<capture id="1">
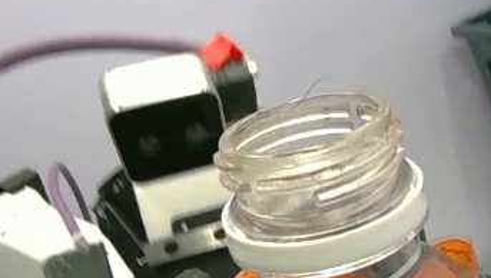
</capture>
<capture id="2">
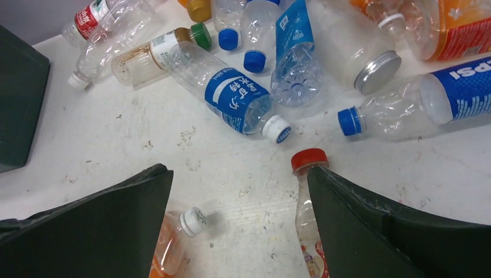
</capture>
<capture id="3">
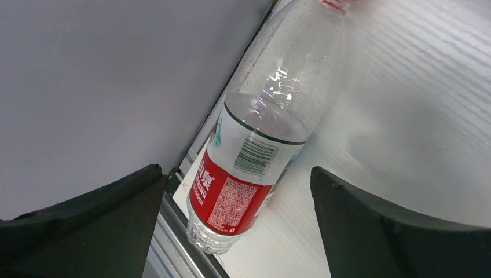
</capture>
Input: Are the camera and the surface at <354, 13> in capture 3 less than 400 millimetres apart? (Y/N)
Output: Y
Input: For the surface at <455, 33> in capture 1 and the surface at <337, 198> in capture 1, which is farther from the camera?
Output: the surface at <455, 33> in capture 1
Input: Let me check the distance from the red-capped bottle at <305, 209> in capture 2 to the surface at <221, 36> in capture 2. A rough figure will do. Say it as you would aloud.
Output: two hundred seventy-five millimetres
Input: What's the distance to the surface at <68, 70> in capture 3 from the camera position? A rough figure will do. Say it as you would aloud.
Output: one hundred forty-five millimetres
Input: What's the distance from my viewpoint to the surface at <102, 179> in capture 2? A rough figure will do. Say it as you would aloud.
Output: four hundred six millimetres
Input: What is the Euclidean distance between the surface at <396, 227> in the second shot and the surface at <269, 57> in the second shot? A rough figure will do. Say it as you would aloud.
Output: three hundred twenty-nine millimetres
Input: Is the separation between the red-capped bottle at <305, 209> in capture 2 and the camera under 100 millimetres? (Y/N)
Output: N
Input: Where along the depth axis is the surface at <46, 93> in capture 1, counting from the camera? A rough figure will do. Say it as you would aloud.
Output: seven hundred twenty millimetres
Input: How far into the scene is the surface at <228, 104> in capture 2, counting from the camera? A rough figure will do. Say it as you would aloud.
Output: three hundred six millimetres
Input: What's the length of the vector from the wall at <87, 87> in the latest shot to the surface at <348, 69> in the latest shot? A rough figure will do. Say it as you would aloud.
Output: one hundred seventy-five millimetres
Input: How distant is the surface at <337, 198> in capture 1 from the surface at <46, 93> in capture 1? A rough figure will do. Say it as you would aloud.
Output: six hundred sixty-one millimetres
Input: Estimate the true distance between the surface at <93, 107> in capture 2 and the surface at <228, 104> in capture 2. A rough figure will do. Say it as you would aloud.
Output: three hundred sixteen millimetres
